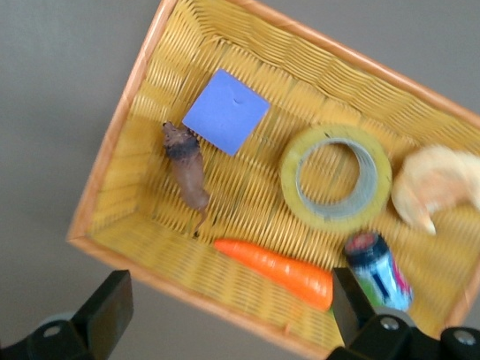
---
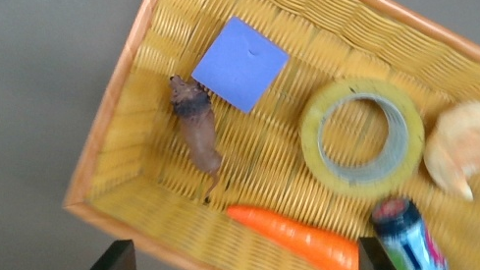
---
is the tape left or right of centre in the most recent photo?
right
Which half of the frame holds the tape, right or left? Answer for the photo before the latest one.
right
